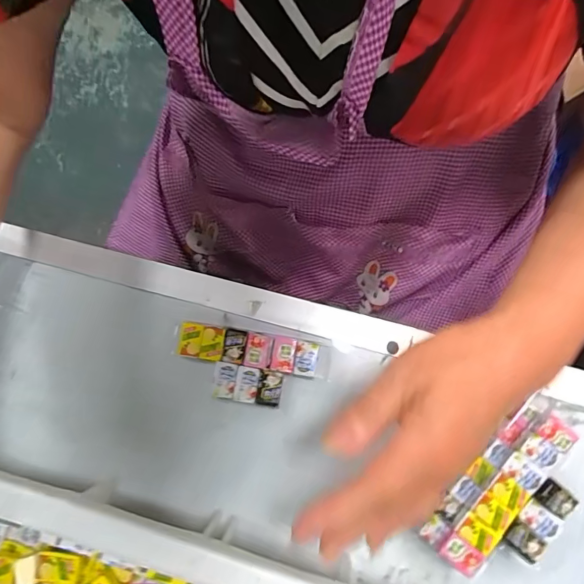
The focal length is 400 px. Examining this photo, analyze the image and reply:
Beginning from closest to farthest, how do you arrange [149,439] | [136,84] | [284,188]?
[149,439] → [284,188] → [136,84]

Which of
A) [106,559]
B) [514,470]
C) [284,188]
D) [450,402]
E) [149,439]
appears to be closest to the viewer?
[450,402]

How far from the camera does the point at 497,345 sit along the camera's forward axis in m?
0.207

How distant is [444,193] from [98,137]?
1028 mm

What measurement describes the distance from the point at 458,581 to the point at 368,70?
33.4cm

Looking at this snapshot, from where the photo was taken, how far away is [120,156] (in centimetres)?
109.7

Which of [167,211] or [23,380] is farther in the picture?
[167,211]

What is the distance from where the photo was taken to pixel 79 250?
0.334m

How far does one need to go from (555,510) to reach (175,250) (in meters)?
0.382

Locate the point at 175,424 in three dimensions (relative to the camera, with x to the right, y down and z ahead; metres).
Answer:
(-0.088, 0.100, 0.305)

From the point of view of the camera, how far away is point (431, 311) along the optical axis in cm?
40.0

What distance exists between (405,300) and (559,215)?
0.164 metres

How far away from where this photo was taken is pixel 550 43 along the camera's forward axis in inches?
7.05

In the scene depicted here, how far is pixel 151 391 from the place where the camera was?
0.308 m

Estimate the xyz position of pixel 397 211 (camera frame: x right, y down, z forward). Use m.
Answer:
(0.085, -0.065, 0.325)

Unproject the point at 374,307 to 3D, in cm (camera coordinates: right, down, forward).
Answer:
(8.3, 1.6, 40.5)

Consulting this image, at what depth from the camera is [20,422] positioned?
0.303 m

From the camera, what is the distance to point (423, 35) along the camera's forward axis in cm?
17.9

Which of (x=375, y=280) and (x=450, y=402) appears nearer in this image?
(x=450, y=402)

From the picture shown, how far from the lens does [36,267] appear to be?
1.071 ft

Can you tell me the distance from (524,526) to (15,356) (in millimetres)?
386

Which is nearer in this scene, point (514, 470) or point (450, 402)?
point (450, 402)

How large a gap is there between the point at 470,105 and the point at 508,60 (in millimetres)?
24
